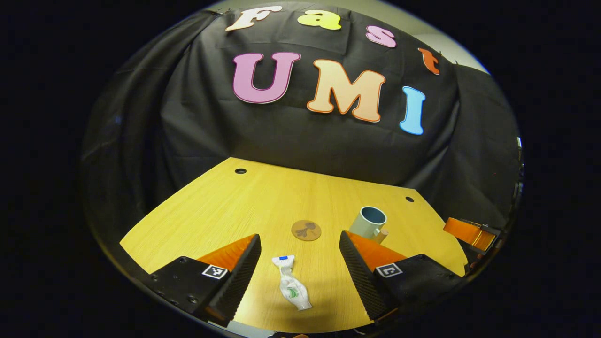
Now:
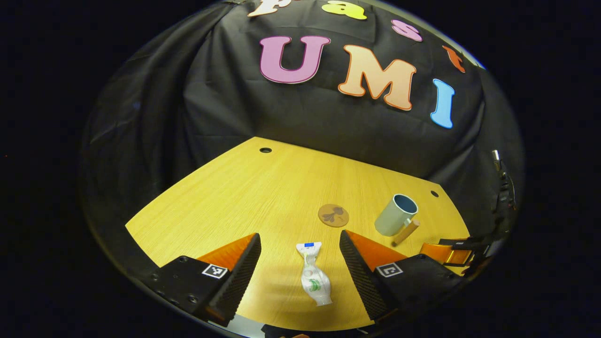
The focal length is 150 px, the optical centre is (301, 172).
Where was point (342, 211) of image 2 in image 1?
[315, 226]
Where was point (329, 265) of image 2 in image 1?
[305, 275]
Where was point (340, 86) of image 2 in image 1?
[309, 104]
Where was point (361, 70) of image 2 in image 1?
[330, 85]
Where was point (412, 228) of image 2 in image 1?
[381, 238]
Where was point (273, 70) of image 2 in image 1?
[245, 89]
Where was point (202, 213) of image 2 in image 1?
[186, 233]
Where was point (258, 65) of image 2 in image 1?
[231, 84]
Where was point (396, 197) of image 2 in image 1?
[364, 209]
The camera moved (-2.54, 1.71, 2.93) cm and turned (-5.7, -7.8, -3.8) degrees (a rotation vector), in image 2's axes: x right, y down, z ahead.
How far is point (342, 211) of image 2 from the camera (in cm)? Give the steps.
In image 1: (315, 226)
Lens distortion: too large to triangulate
Depth by eye ≈ 35.8 cm
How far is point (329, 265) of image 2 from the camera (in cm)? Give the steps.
In image 1: (305, 275)
Lens distortion: too large to triangulate
Depth by eye ≈ 22.1 cm
